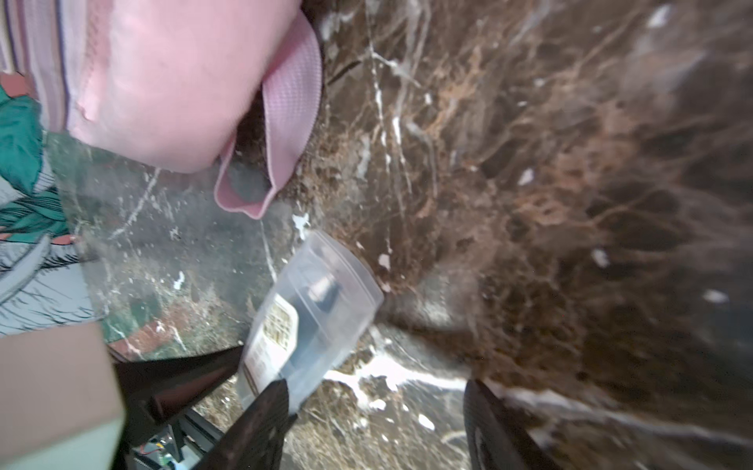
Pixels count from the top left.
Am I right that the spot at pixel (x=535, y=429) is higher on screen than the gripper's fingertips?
No

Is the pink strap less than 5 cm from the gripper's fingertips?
No

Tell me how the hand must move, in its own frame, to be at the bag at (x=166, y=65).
5.8 cm left, then 9.6 cm up, then 2.8 cm forward

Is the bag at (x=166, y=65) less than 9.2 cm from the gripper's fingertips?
No

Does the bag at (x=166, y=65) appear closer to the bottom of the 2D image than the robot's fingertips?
No

